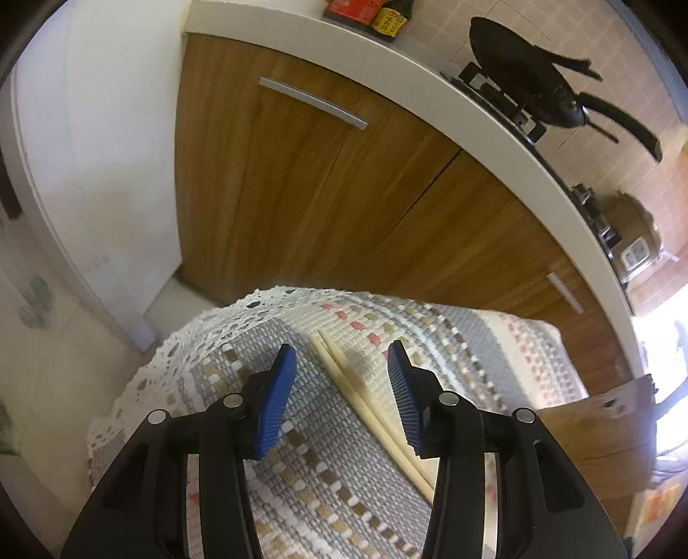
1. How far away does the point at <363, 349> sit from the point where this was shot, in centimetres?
roughly 14.2 centimetres
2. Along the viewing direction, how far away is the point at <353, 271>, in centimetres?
roughly 47.2 centimetres
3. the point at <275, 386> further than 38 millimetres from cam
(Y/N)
Y
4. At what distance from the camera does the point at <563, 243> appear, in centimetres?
roughly 27.0 centimetres
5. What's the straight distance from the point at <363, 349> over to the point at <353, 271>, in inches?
roughly 13.2 inches
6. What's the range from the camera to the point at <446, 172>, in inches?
roughly 10.9 inches
